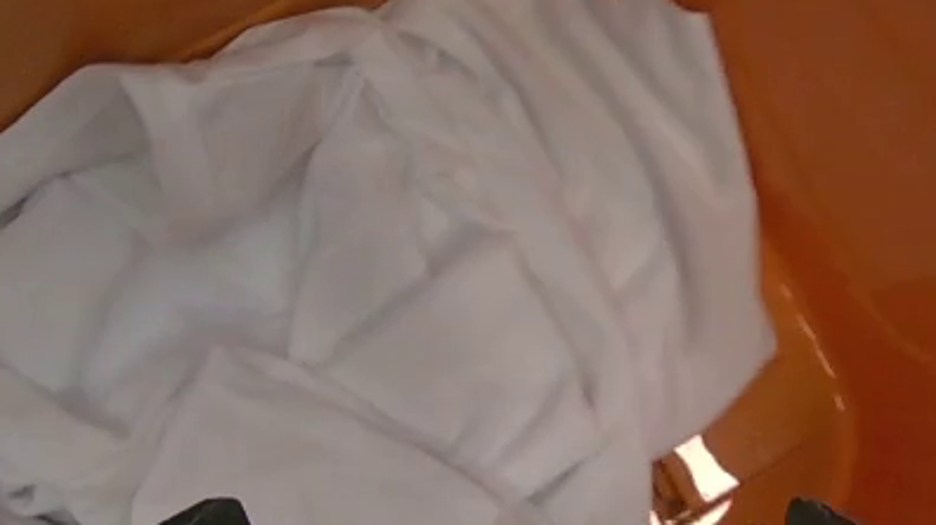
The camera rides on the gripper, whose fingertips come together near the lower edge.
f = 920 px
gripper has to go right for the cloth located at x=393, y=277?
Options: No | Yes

No

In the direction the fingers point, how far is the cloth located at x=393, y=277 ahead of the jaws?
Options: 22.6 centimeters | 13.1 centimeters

13.1 centimeters

